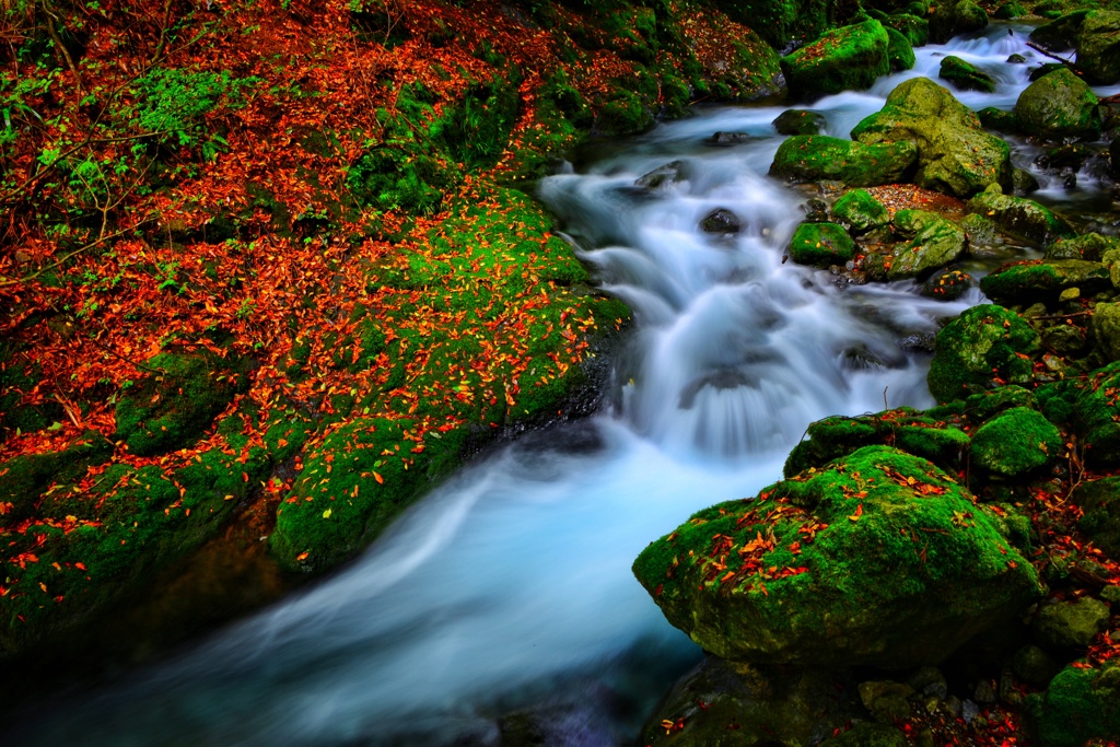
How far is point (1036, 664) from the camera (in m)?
3.295
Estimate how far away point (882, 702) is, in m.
3.346
